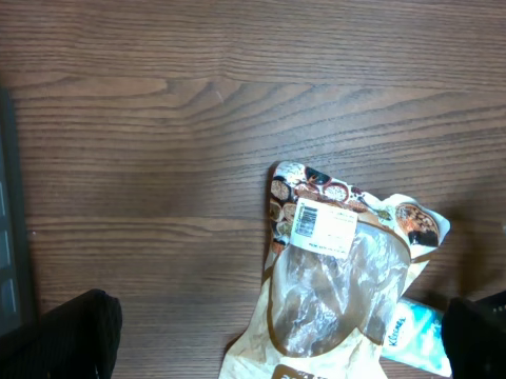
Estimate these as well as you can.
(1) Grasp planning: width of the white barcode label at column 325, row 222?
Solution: My estimate is 4.8 cm.
